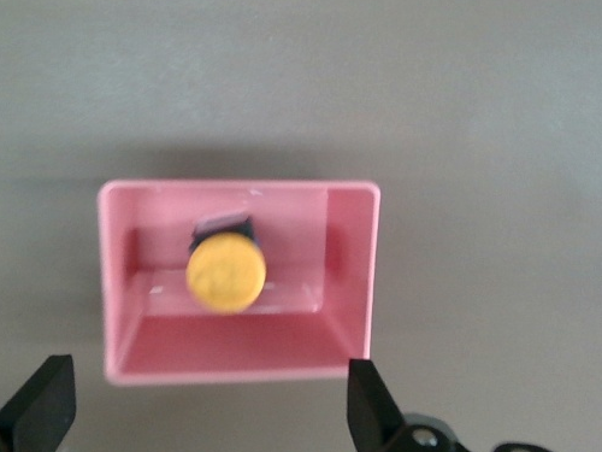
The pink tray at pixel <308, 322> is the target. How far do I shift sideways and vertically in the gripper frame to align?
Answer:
The gripper should go 2.1 inches right and 1.5 inches down.
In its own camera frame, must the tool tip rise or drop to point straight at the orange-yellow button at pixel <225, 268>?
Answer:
Camera frame says up.
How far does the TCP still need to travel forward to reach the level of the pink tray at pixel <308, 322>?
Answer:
Something like 5.6 inches.
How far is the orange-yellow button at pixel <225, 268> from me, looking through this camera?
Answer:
About 9.2 inches.
